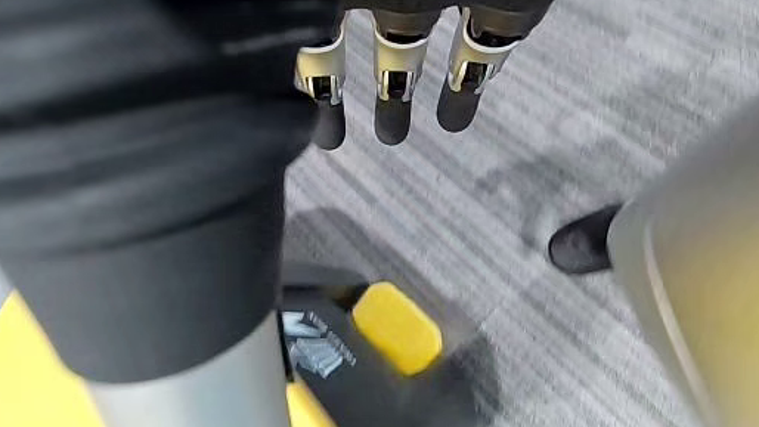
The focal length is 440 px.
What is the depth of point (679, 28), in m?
0.532
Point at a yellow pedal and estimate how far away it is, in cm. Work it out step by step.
Position in the image: (390, 321)
Endpoints: (364, 294), (432, 362)
Apparent size = sqrt((432 - 364)^2 + (362 - 294)^2) = 96 px
Physical size ≈ 11.6 cm
Distance = focal length * physical size / apparent size = 440 * 11.6 / 96 = 53.2 cm
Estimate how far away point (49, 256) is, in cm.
5.0
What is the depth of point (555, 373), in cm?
52.7
